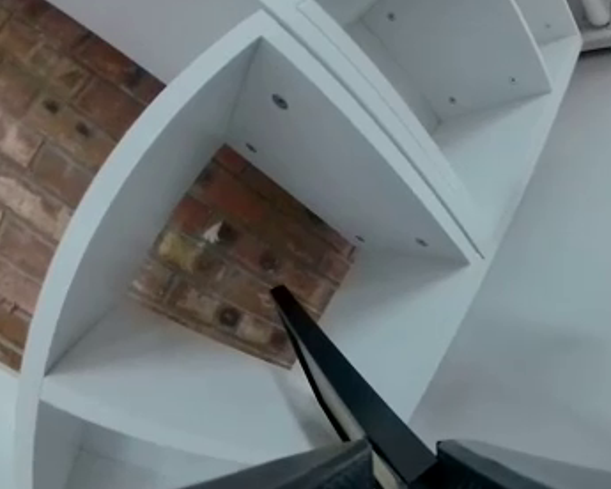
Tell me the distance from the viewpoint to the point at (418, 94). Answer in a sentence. In camera coordinates, the point at (418, 94) has a depth of 48.3 centimeters.
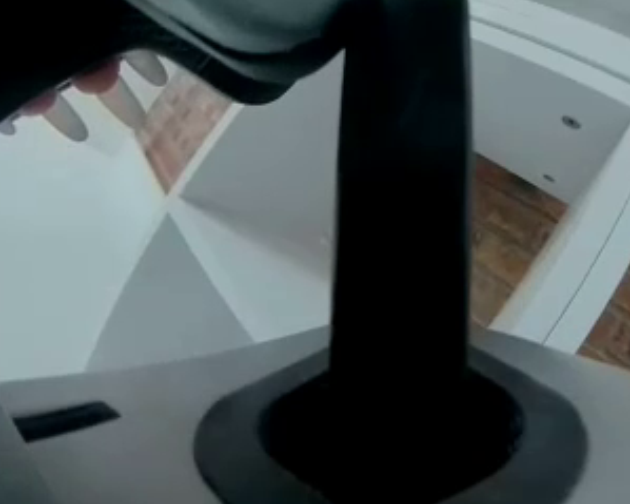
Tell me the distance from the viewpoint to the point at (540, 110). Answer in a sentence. In camera coordinates, the point at (540, 110) has a depth of 16.8 centimeters.
